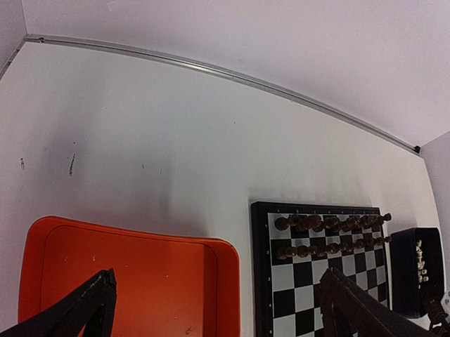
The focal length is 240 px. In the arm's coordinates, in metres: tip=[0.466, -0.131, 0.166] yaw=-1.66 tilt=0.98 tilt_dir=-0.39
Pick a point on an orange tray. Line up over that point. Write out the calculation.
Orange tray: at (178, 282)
Going straight down, the gripper lands at: (156, 280)
Gap right in the picture ~ 0.023 m
Gap up in the picture ~ -0.001 m
Picture right, in the arm's axes = (cos(yaw), sin(yaw)) = (cos(-1.66), sin(-1.66)) = (-0.089, -0.996)
Picture up, in the arm's axes = (-sin(yaw), cos(yaw)) = (0.996, -0.089)
Move = gap right * picture right + gap up * picture up = 0.023 * (-0.089, -0.996) + (-0.001) * (0.996, -0.089) = (-0.003, -0.023) m
Goal = tip + move = (0.466, -0.131) + (-0.003, -0.023) = (0.463, -0.154) m
Length of the move = sqrt((-0.003)**2 + (-0.023)**2) = 0.023 m
Already lined up (within 0.02 m)? 0.023 >= 0.02, so no
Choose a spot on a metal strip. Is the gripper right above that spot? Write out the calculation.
Metal strip: at (114, 48)
Going straight down, the gripper lands at: (156, 280)
Gap right in the picture ~ -0.111 m
Gap up in the picture ~ 0.321 m
Picture right, in the arm's axes = (cos(yaw), sin(yaw)) = (cos(-1.66), sin(-1.66)) = (-0.089, -0.996)
Picture up, in the arm's axes = (-sin(yaw), cos(yaw)) = (0.996, -0.089)
Move = gap right * picture right + gap up * picture up = -0.111 * (-0.089, -0.996) + 0.321 * (0.996, -0.089) = (0.330, 0.082) m
Goal = tip + move = (0.466, -0.131) + (0.330, 0.082) = (0.796, -0.049) m
Length of the move = sqrt(0.330**2 + 0.082**2) = 0.340 m
Lined up (within 0.02 m)? 0.340 >= 0.02, so no
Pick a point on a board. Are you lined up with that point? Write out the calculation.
Board: at (286, 283)
Going straight down, the gripper lands at: (156, 280)
Gap right in the picture ~ 0.149 m
Gap up in the picture ~ -0.007 m
Picture right, in the arm's axes = (cos(yaw), sin(yaw)) = (cos(-1.66), sin(-1.66)) = (-0.089, -0.996)
Picture up, in the arm's axes = (-sin(yaw), cos(yaw)) = (0.996, -0.089)
Move = gap right * picture right + gap up * picture up = 0.149 * (-0.089, -0.996) + (-0.007) * (0.996, -0.089) = (-0.020, -0.148) m
Goal = tip + move = (0.466, -0.131) + (-0.020, -0.148) = (0.446, -0.279) m
Length of the move = sqrt((-0.020)**2 + (-0.148)**2) = 0.149 m
Lined up (within 0.02 m)? 0.149 >= 0.02, so no
